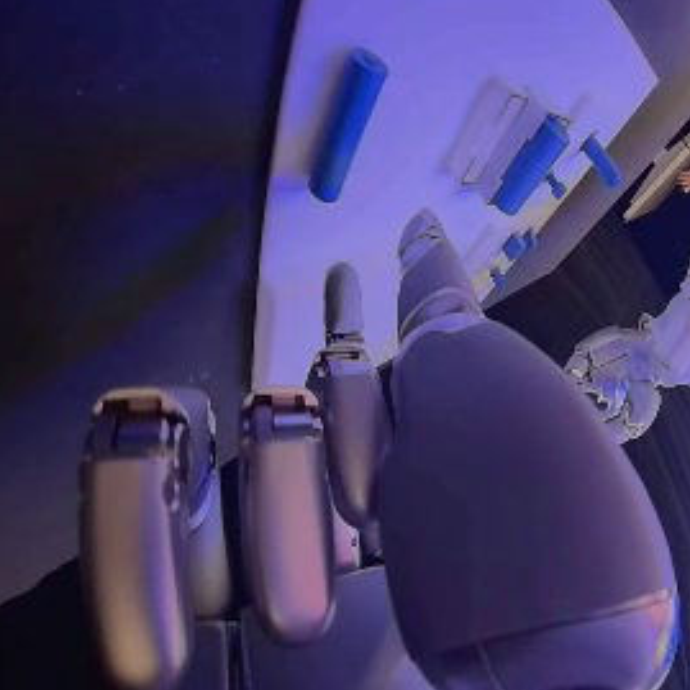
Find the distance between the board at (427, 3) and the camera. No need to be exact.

0.10 meters

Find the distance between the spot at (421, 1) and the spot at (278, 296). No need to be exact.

0.14 meters

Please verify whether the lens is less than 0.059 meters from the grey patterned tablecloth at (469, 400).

I'd need a view that shows the grey patterned tablecloth, and this one doesn't.

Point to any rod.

(345, 124)

